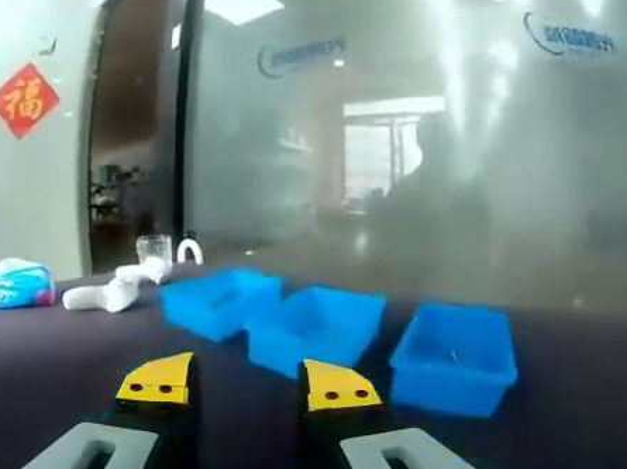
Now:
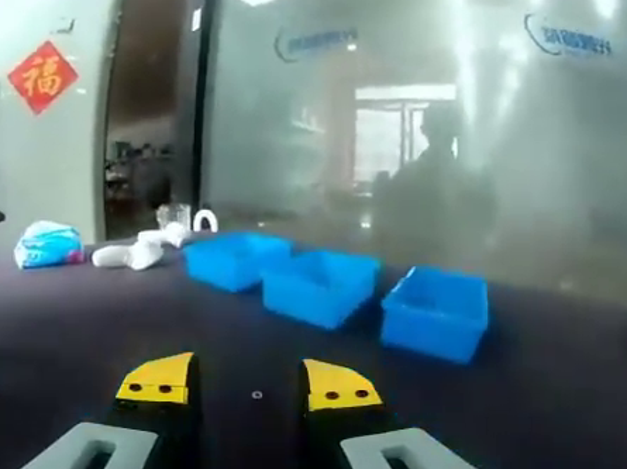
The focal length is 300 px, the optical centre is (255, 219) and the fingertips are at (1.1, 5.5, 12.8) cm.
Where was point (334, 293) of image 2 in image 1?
[332, 340]
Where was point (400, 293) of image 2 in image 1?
[410, 345]
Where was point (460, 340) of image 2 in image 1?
[482, 396]
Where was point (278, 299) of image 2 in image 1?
[265, 353]
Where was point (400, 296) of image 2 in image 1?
[410, 349]
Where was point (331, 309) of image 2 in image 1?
[329, 355]
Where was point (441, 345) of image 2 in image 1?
[461, 403]
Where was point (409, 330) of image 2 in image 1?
[423, 388]
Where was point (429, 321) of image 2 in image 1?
[445, 379]
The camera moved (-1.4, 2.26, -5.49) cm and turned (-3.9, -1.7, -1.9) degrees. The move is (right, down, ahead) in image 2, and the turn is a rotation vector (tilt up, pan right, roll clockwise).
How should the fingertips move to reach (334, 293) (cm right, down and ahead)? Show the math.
Match in image 1: (332, 340)
Lens distortion: too large to triangulate
Depth ≈ 31.7 cm
Right of the camera ≈ 8.8 cm
Down from the camera ≈ 8.3 cm
From the fingertips = (right, down, depth) - fingertips = (8.8, 8.3, 31.7) - (1.1, 5.5, 12.8) = (7.7, 2.8, 18.9) cm
Would the fingertips close on that exact spot? no
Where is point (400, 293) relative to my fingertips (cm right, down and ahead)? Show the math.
Match in image 1: (410, 345)
Lens distortion: too large to triangulate
Depth ≈ 31.9 cm
Right of the camera ≈ 17.3 cm
Down from the camera ≈ 8.9 cm
From the fingertips = (right, down, depth) - fingertips = (17.3, 8.9, 31.9) - (1.1, 5.5, 12.8) = (16.2, 3.4, 19.1) cm
Would the fingertips close on that exact spot? no
